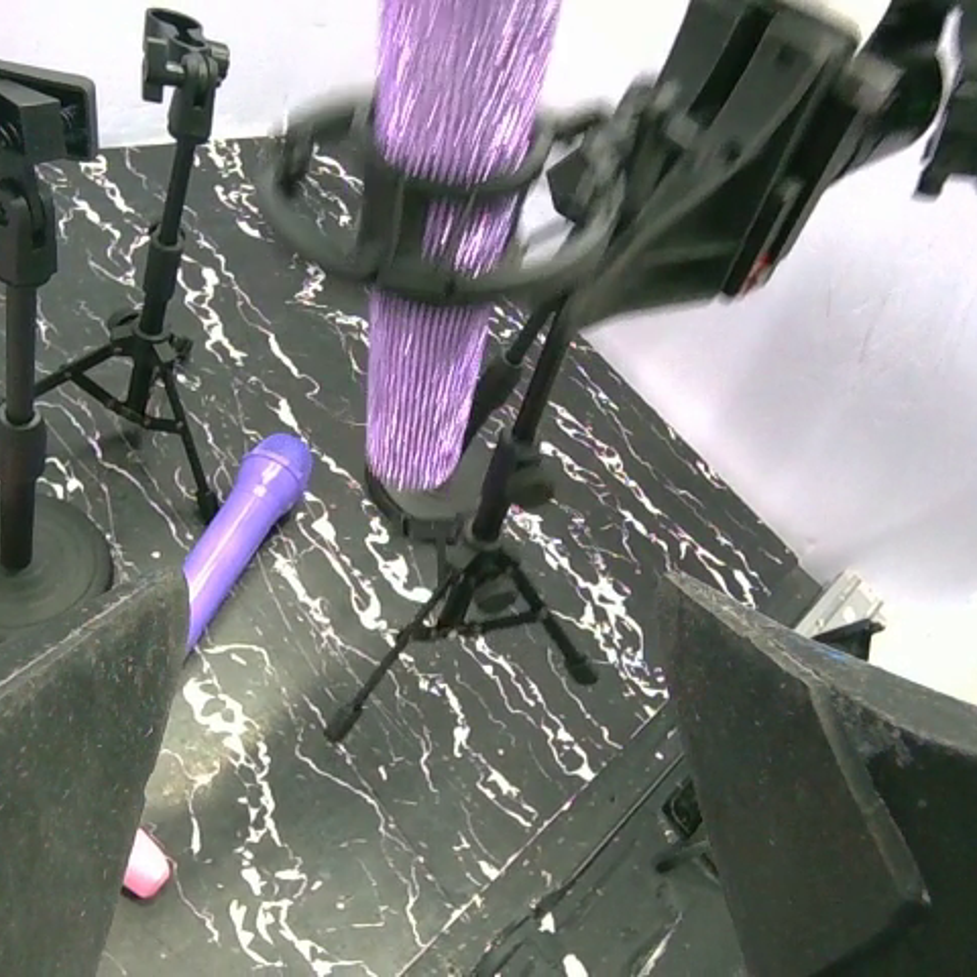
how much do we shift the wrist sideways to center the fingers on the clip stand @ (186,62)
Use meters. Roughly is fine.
0.12 m to the left.
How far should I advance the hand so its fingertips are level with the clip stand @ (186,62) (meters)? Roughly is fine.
Approximately 0.32 m.
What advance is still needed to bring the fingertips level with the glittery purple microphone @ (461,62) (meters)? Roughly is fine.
Approximately 0.11 m.
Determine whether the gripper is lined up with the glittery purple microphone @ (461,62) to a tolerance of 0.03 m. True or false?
False.
